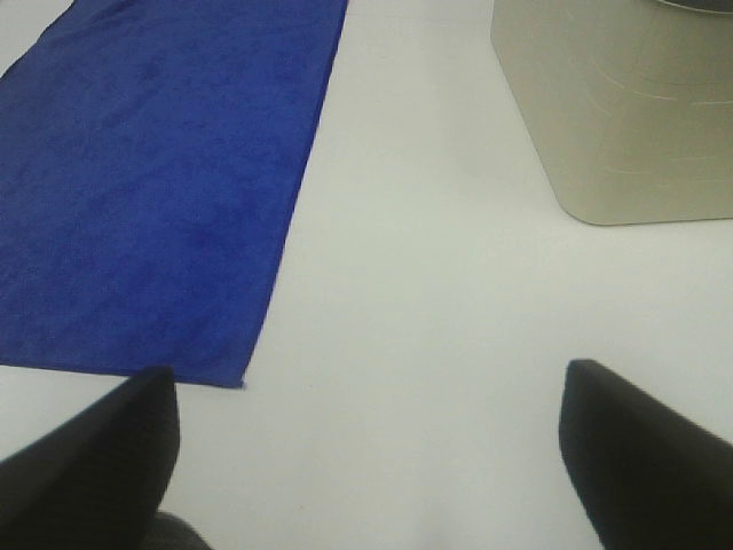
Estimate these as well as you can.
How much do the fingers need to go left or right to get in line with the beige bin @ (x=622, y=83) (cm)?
right by 16.3 cm
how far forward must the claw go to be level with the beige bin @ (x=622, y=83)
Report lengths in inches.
~10.4 in
